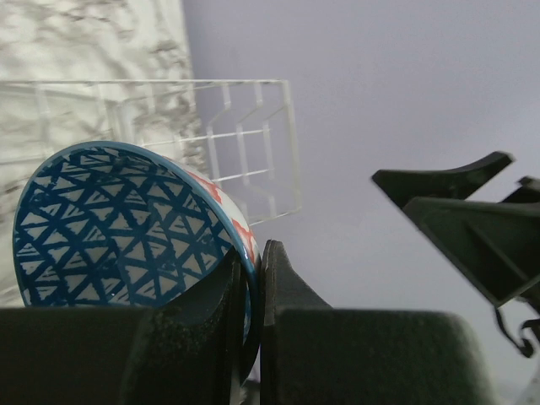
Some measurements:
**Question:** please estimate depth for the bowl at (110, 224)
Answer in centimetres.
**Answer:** 17.2 centimetres

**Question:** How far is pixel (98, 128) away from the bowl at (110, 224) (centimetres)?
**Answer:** 24.6 centimetres

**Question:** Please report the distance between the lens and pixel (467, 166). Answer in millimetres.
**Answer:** 299 millimetres

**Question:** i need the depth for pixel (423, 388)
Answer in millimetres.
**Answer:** 30 millimetres

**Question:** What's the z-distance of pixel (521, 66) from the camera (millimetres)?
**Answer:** 525 millimetres

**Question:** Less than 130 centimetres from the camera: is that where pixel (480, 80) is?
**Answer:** yes

